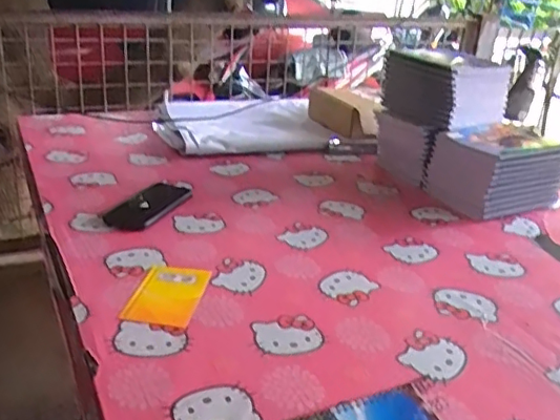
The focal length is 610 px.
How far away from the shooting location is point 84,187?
107.8 centimetres

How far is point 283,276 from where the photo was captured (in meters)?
0.830

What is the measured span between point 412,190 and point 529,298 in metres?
0.390

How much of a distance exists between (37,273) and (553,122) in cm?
188.4

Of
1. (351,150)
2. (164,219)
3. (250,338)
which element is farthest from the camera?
(351,150)

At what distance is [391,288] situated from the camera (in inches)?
32.50

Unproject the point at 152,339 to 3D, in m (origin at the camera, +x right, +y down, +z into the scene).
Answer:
(-0.140, 0.144, 0.682)

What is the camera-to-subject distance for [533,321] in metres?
0.762

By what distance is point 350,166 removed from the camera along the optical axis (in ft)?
4.107

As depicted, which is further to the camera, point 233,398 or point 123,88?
point 123,88

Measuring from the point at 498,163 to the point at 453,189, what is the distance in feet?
0.369

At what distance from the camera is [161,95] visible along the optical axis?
164.4cm

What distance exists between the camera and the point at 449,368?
2.209ft

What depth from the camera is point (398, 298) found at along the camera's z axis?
0.801m

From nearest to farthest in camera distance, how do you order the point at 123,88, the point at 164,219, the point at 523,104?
the point at 164,219, the point at 123,88, the point at 523,104

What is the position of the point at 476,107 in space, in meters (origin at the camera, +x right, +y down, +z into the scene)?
(0.373, -0.195, 1.149)

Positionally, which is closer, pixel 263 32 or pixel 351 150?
pixel 351 150

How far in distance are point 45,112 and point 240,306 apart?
101.1 centimetres

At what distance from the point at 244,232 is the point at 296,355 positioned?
307 millimetres

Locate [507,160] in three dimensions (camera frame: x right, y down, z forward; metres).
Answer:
(0.382, -0.084, 1.010)

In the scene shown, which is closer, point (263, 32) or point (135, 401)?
point (135, 401)

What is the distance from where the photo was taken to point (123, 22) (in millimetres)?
1455
